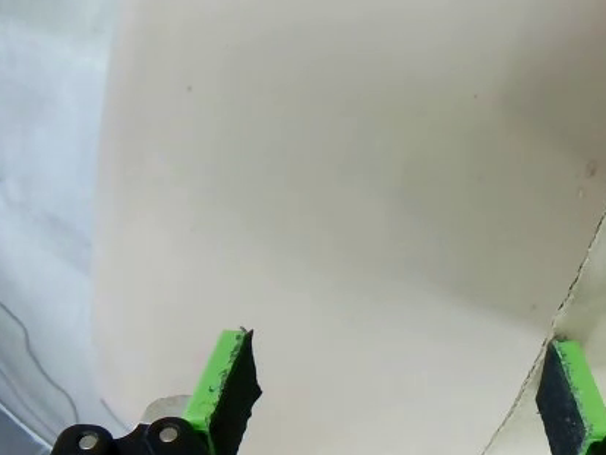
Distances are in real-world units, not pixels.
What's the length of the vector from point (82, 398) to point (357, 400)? 2325 mm
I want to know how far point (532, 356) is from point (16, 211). 2137 mm
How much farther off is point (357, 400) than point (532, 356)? 72 mm
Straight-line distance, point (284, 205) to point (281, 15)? 118 mm
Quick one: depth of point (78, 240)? 1854 mm
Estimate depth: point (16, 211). 1975 mm
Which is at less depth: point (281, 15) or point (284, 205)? Point (281, 15)
